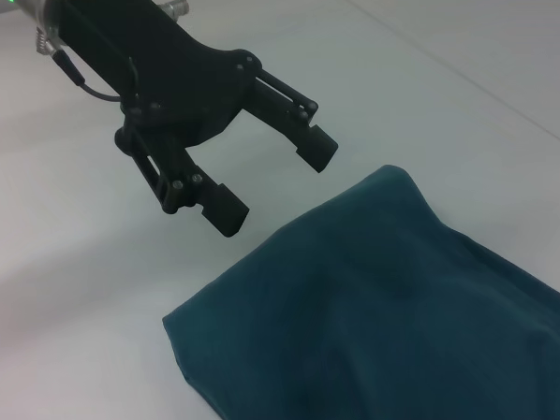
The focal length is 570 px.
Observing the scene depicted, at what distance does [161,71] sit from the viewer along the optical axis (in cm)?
29.5

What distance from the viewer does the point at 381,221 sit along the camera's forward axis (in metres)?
0.43

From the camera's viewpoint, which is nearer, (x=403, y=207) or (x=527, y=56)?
(x=403, y=207)

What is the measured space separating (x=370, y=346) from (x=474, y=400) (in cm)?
6.5

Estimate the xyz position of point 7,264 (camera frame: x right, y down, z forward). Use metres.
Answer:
(-0.200, 0.040, 0.422)

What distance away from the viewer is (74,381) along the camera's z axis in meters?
0.35

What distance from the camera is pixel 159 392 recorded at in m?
0.34

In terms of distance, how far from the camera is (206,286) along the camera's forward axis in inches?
15.40

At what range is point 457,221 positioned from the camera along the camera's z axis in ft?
1.39

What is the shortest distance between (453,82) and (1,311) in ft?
1.47

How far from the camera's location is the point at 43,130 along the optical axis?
55.8cm

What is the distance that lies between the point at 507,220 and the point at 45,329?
13.10 inches

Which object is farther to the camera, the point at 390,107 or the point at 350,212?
the point at 390,107

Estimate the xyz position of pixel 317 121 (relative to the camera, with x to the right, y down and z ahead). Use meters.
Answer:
(0.036, -0.083, 0.532)

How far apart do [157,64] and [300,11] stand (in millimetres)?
471

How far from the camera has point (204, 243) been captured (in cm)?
42.7

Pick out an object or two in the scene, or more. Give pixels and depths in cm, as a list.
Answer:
- shirt (398, 315): 36.3 cm

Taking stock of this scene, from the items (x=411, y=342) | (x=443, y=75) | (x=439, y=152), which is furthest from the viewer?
(x=443, y=75)
